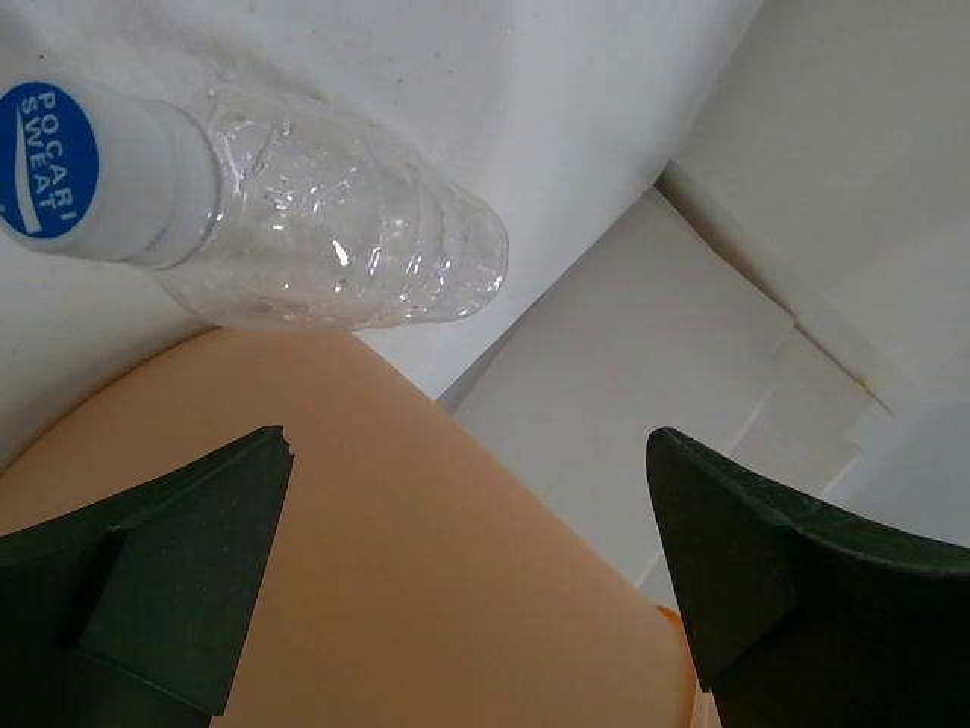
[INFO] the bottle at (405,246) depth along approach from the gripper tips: 7cm.
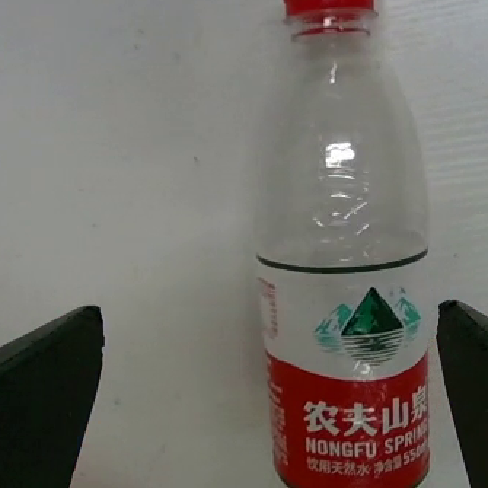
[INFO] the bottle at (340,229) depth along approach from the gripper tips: 5cm.
